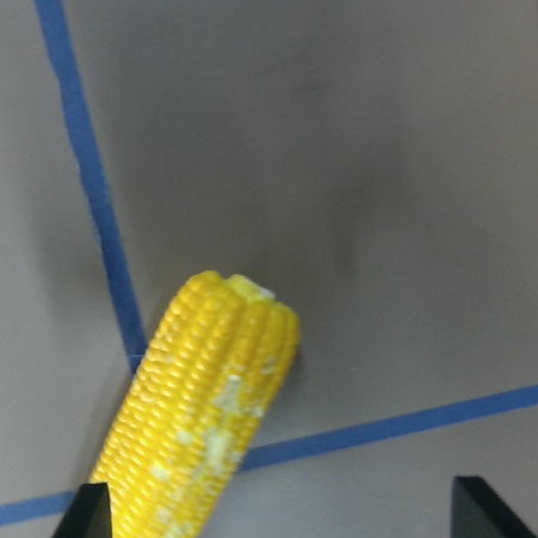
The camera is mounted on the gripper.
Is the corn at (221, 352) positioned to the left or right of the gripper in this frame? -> Left
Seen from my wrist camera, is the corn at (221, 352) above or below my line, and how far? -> 3.1cm up
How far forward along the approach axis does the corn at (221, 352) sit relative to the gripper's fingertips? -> 4.4cm
